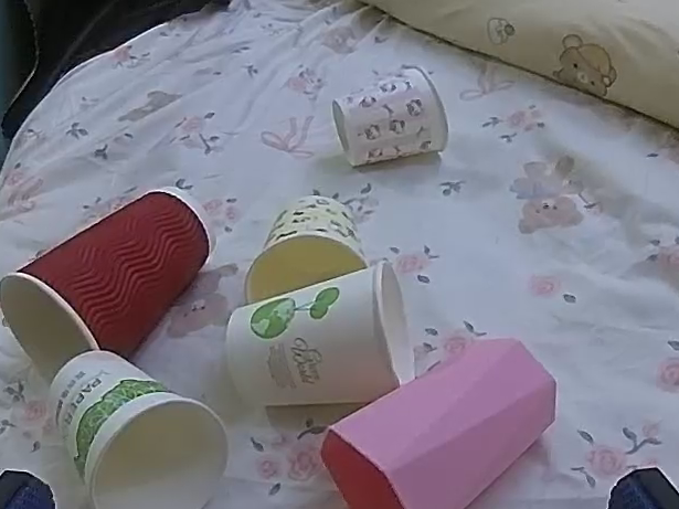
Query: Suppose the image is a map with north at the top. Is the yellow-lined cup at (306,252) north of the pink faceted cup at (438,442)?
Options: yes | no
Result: yes
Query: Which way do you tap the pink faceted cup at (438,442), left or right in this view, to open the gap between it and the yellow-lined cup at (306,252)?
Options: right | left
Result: right
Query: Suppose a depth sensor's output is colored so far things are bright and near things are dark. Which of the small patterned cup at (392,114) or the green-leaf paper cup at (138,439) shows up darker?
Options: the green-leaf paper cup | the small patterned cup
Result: the green-leaf paper cup
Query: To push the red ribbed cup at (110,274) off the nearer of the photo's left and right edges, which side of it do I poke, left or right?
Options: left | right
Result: right
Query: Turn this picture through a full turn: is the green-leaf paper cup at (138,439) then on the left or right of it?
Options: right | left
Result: left
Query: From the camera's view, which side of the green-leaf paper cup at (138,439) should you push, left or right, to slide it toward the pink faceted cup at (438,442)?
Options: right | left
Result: left
